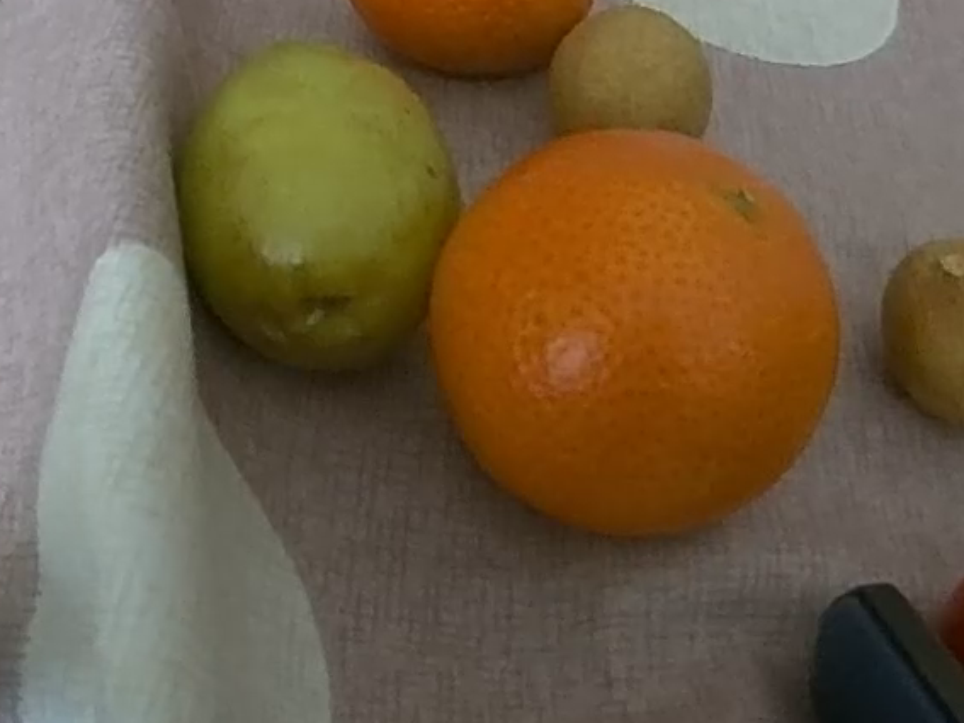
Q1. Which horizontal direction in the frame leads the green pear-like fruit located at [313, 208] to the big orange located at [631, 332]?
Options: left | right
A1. right

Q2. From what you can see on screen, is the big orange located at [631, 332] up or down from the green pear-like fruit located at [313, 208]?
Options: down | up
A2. down

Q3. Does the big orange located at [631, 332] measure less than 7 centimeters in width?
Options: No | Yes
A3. Yes

